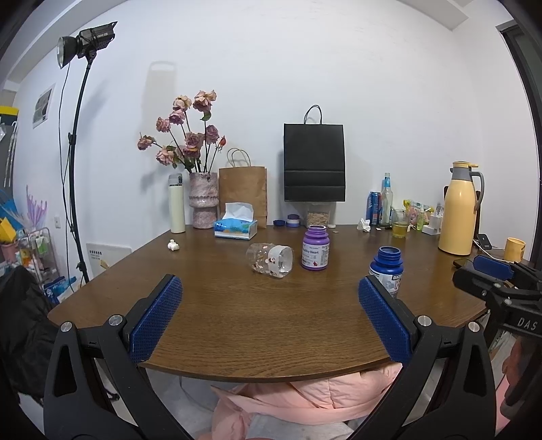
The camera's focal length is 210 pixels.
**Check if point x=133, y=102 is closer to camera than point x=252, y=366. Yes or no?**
No

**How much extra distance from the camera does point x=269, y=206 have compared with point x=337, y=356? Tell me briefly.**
The range offset of point x=269, y=206 beyond point x=337, y=356 is 758 millimeters.

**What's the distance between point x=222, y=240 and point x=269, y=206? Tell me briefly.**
The vector from point x=222, y=240 to point x=269, y=206 has a length of 328 millimeters.

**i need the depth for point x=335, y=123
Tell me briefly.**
In this image, the depth of point x=335, y=123 is roughly 897 millimeters.

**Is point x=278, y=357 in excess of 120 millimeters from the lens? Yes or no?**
Yes

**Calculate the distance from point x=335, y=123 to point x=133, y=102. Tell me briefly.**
As the crow flies, point x=335, y=123 to point x=133, y=102 is 1081 millimeters.

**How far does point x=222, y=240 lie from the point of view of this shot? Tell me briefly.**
Point x=222, y=240 lies at roughly 710 millimeters from the camera.

